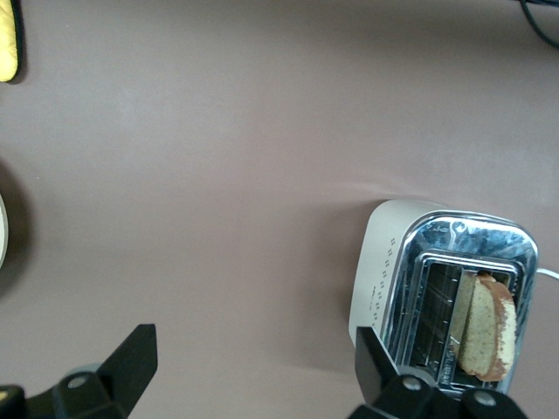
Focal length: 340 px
Only counting the approach direction, the bread slice at (486, 357) is forward of the fingertip plane by seventeen centimetres.
Only counting the approach direction, the toaster at (422, 248) is forward of the fingertip plane by twenty centimetres.
Before approaching the bread slice at (486, 357), the arm must first move twenty-three centimetres right and eleven centimetres down.
From the hand's current position, the toaster at (422, 248) is to the right.
